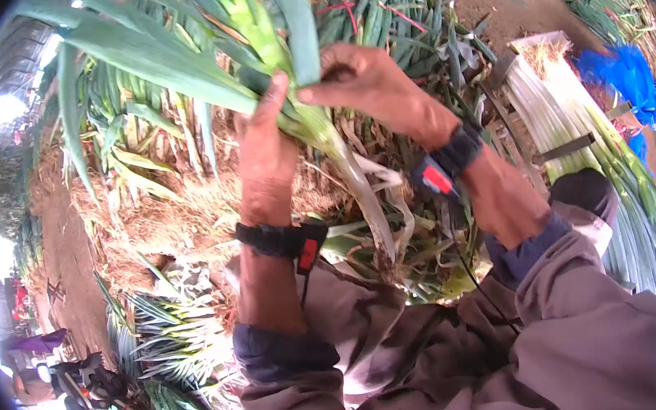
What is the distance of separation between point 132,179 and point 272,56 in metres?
0.543

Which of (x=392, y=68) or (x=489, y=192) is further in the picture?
(x=489, y=192)

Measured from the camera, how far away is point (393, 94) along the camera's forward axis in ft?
0.736

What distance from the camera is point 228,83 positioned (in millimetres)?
225

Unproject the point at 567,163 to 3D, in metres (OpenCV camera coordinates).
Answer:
(0.579, -0.103, 0.395)

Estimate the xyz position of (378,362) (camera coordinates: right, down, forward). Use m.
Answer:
(0.082, 0.267, 0.359)

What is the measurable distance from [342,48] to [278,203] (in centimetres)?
18.6

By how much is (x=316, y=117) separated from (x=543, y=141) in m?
0.617

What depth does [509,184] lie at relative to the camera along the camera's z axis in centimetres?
22.7

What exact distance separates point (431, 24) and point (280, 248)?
3.121 feet

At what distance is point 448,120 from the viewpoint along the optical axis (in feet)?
0.746

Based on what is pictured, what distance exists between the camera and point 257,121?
24.4 cm

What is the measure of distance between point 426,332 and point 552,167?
0.546m

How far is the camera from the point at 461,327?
35.1cm

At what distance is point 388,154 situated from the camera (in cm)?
66.7

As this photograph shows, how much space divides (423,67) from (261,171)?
69.1 centimetres

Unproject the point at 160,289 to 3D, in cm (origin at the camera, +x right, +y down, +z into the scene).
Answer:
(-71.4, 35.3, 84.3)

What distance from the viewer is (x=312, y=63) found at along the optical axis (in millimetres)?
226

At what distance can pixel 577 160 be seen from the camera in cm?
36.0

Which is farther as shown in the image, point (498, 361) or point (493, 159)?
point (498, 361)
